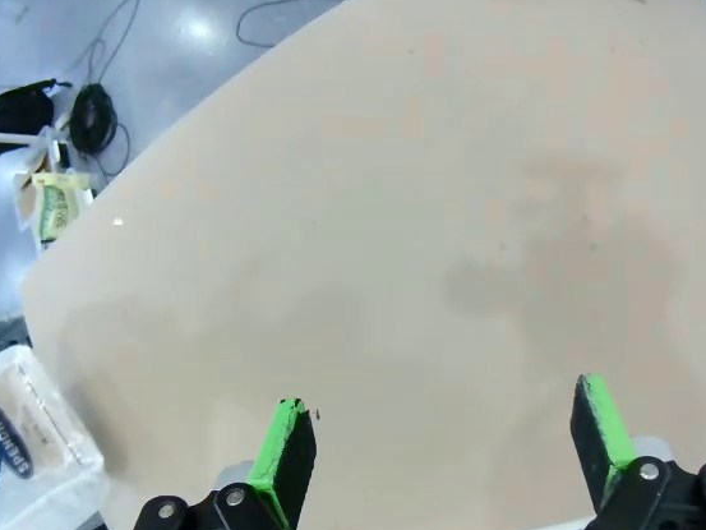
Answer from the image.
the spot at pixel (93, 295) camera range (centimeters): 66.7
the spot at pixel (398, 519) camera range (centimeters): 45.5
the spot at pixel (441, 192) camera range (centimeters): 44.0
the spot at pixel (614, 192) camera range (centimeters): 37.3
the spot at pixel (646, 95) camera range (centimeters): 35.5
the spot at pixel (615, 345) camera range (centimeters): 37.2
